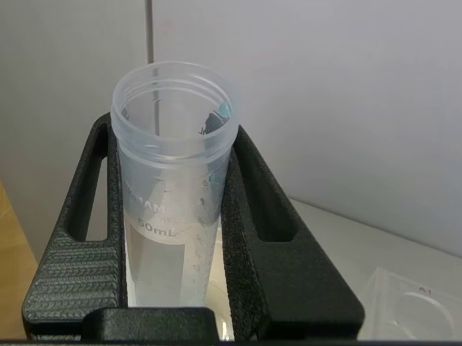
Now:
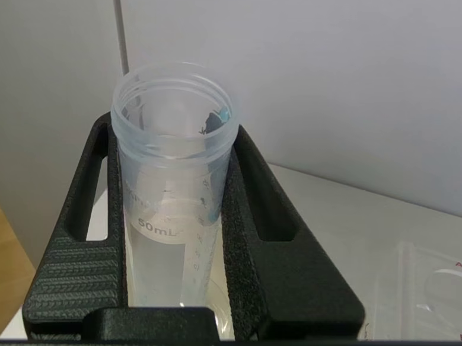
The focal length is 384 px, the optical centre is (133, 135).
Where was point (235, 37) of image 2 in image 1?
[246, 88]
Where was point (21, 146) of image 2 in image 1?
[43, 159]
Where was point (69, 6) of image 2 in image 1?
[104, 48]
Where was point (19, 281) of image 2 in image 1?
[26, 284]
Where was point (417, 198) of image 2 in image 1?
[395, 231]
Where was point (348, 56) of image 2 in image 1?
[339, 111]
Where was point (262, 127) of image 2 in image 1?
[265, 161]
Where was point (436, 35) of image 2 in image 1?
[408, 103]
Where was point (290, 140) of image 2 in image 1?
[289, 174]
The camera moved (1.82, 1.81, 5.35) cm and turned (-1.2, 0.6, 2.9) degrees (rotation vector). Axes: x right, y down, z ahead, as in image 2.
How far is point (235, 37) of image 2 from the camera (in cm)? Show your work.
Same point in image 1: (246, 88)
Lens distortion: small
Corrected for the turn = (246, 88) rotated by (1.2, -0.6, -2.9) degrees = (239, 74)
Shift in y = 74 − 37 = 37 px
Pixels from centre = 74 − 135 = -61 px
Depth = (focal length × move down − pixels from centre × move ahead) ÷ shift = (384 × 1.81 − (-61) × 5.35) ÷ 37 = (695.04 − (-326.35)) ÷ 37 = 1021.39 ÷ 37 = 27.6 cm
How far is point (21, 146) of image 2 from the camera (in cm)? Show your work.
Same point in image 1: (43, 159)
Lens distortion: small
Corrected for the turn = (43, 159) rotated by (1.2, -0.6, -2.9) degrees = (40, 156)
Shift in x = 40 − 21 = 19 px
Pixels from centre = 40 − 133 = -93 px
Depth = (focal length × move right − pixels from centre × move ahead) ÷ shift = (384 × 1.82 − (-93) × 5.35) ÷ 19 = (698.88 − (-497.55)) ÷ 19 = 1196.43 ÷ 19 = 63.0 cm
